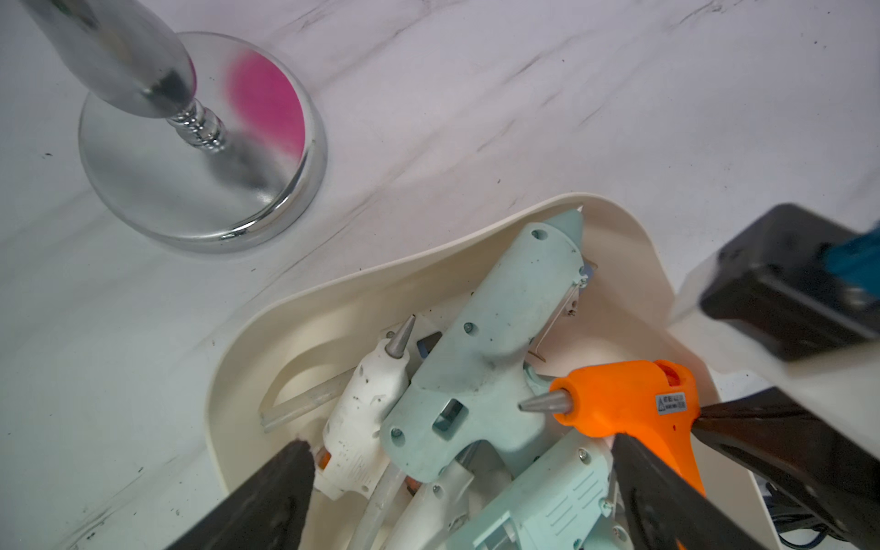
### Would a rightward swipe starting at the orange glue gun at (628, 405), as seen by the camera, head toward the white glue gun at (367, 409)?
no

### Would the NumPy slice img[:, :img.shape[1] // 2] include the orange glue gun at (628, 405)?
no

